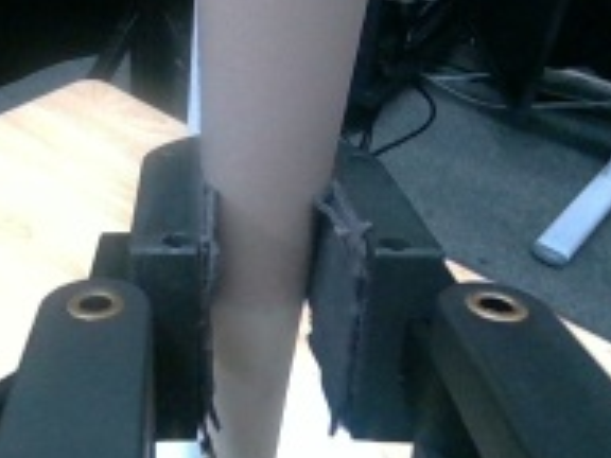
The depth of the spot at pixel (147,77) is 1.61 meters.
How much farther the spot at pixel (478,141) is than the spot at pixel (574,224) from the camera: 0.28 meters.
The 3D distance between the spot at pixel (147,109) and the spot at pixel (405,186) comes to 1.04 meters.
From the viewpoint of this photo, the spot at pixel (147,109) is 0.65 meters away.
The camera sees the spot at pixel (520,30) at a depth of 1.79 meters.
The distance from the camera to the spot at pixel (405,186) comes out to 1.62 meters.
